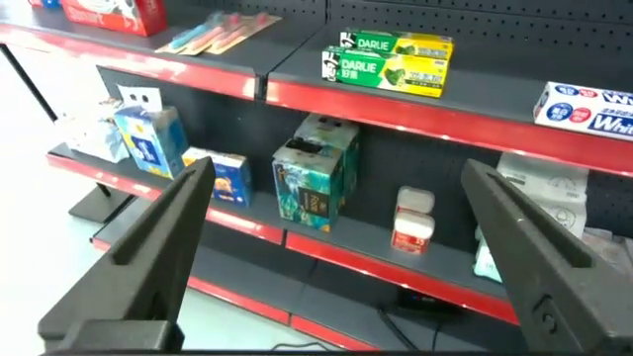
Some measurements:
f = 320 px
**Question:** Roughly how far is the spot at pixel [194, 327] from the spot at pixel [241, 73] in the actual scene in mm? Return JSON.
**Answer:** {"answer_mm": 878}

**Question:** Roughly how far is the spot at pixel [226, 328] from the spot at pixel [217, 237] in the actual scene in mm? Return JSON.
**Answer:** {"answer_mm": 304}

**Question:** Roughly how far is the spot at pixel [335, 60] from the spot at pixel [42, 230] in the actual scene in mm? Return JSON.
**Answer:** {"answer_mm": 1528}

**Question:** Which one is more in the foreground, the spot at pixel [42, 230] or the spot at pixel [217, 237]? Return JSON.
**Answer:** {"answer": "spot at pixel [217, 237]"}

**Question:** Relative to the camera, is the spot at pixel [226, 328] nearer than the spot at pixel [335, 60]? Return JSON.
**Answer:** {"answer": false}

